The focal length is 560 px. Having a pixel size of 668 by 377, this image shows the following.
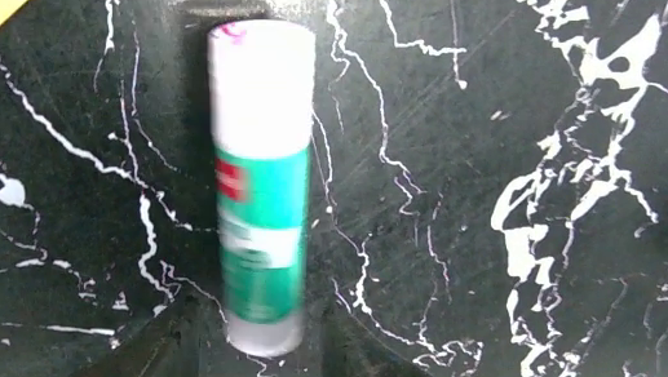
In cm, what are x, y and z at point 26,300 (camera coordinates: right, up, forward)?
(-7.4, -2.7, 12.5)

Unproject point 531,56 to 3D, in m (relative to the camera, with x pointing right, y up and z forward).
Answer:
(0.052, 0.035, 0.160)

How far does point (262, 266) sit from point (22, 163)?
0.057m

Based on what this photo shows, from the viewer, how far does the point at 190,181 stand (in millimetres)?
130

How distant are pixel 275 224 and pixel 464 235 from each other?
85 millimetres

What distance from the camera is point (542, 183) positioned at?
0.192 meters

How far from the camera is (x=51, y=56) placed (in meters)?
0.103

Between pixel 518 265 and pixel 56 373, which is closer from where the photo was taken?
pixel 56 373

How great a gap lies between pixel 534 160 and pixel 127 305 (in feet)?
0.426

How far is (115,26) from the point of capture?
106 millimetres

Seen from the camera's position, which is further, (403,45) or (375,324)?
(375,324)

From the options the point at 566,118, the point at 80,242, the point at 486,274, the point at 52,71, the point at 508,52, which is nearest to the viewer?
the point at 52,71

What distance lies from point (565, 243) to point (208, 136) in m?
0.149

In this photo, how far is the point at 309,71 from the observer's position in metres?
0.114

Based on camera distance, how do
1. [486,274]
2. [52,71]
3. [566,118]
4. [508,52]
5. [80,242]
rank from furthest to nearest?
[486,274], [566,118], [508,52], [80,242], [52,71]

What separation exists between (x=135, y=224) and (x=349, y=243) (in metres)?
0.064

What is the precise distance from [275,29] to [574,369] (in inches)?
9.78

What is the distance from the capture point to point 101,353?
0.471 feet

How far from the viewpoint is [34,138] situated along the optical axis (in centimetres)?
10.8

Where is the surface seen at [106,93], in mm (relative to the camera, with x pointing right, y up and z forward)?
(-46, 19, 111)

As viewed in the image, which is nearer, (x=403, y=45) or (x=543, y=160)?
(x=403, y=45)

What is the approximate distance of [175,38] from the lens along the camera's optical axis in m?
0.112

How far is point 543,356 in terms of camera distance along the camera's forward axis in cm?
26.0
